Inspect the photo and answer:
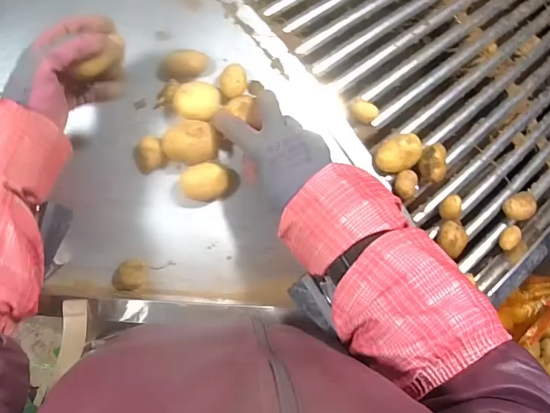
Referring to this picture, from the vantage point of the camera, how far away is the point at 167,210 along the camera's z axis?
480mm

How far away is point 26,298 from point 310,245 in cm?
24.3

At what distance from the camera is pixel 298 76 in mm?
513

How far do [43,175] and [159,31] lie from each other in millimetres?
256

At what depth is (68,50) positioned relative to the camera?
1.036ft

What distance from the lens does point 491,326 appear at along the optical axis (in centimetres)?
29.8

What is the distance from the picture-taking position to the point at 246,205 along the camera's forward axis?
0.48 m

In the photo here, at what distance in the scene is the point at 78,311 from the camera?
395 mm

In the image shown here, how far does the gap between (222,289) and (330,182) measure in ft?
0.58

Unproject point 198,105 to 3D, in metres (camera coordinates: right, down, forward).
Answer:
(-0.080, -0.110, 0.464)

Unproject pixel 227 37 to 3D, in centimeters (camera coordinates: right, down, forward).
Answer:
(-4.9, -20.3, 49.8)

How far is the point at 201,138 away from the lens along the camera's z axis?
1.463ft

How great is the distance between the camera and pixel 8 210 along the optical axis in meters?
0.27

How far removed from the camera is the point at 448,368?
0.967 ft

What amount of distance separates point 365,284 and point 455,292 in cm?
7.5

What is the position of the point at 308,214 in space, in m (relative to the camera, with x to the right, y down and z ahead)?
(0.030, 0.007, 0.391)

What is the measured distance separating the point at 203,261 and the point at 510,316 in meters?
0.66
